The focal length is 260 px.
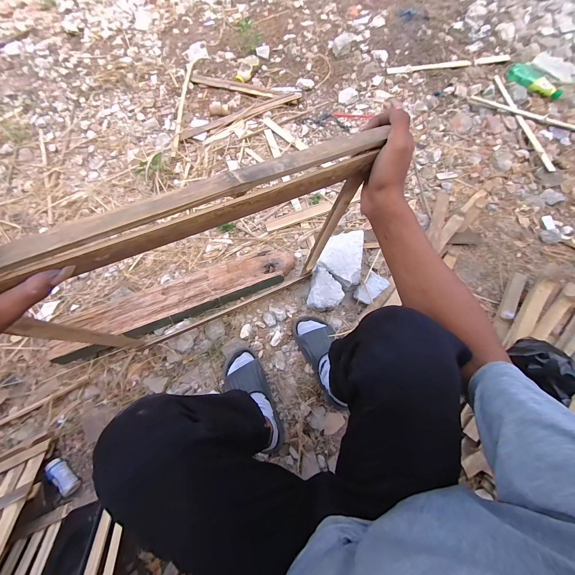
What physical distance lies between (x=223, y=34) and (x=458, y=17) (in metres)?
1.04

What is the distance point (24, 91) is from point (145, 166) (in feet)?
2.46

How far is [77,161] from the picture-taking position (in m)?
1.01

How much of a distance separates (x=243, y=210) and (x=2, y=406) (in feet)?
3.18

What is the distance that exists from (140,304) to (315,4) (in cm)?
154.4

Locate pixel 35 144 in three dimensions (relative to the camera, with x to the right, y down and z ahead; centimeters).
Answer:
(-100.7, -57.1, 104.8)

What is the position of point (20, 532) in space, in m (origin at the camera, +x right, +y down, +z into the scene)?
(-0.584, 0.536, 0.575)

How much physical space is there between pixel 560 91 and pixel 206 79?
1.42m

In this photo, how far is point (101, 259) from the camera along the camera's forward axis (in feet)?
0.81

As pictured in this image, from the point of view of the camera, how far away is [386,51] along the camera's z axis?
108.7 centimetres

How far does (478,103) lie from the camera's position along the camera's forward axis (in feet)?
3.33

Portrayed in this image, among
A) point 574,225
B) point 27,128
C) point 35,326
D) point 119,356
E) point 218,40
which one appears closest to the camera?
point 35,326

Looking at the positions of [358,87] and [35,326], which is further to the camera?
[358,87]

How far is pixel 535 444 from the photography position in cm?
22.6

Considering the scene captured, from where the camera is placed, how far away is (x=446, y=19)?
1156 mm

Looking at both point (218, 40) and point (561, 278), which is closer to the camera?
point (561, 278)

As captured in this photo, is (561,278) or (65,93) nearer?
(561,278)

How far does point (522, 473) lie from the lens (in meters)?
0.22

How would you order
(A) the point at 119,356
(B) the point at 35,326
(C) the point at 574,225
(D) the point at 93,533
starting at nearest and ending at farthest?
1. (B) the point at 35,326
2. (D) the point at 93,533
3. (A) the point at 119,356
4. (C) the point at 574,225

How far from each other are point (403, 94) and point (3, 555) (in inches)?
70.05

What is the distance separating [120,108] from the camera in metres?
1.08

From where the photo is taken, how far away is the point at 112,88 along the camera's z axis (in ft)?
3.67

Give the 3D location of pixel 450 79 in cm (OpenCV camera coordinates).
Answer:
(68.5, -87.5, 110.7)
